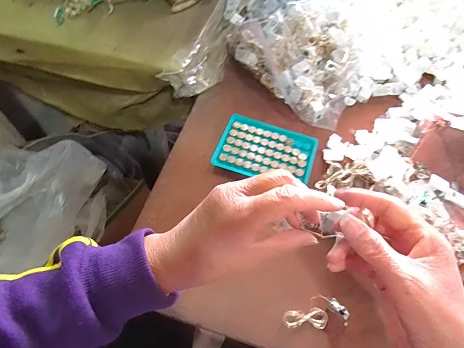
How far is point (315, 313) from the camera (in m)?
0.333
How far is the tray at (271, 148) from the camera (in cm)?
45.2
